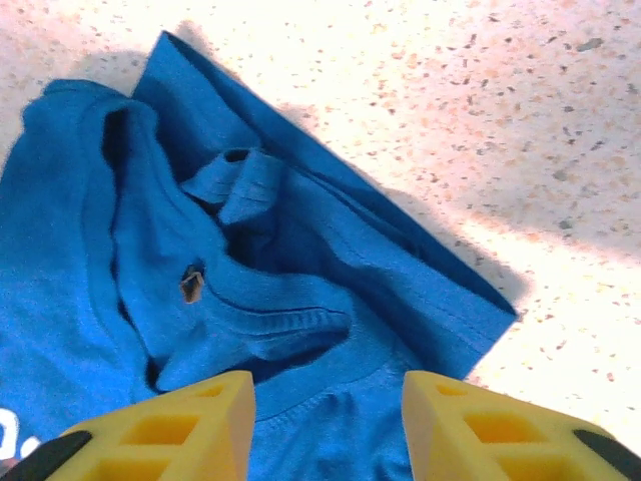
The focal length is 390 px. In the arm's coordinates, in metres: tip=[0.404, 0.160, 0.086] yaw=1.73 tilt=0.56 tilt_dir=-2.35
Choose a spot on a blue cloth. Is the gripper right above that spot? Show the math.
Blue cloth: pixel (331, 296)
Going straight down, the gripper lands at: (370, 344)
Gap right in the picture ≈ -0.015 m
Gap up in the picture ≈ 0.015 m
Picture right, in the arm's axes = (cos(yaw), sin(yaw)) = (cos(1.73), sin(1.73)) = (-0.159, 0.987)
Picture up, in the arm's axes = (-sin(yaw), cos(yaw)) = (-0.987, -0.159)
Move = gap right * picture right + gap up * picture up = -0.015 * (-0.159, 0.987) + 0.015 * (-0.987, -0.159) = (-0.012, -0.017) m
New position = tip + move = (0.404, 0.160) + (-0.012, -0.017) = (0.392, 0.143) m
Distance to move = sqrt((-0.012)^2 + (-0.017)^2) = 0.021 m
Lined up (within 0.02 m)? 0.021 >= 0.02, so no
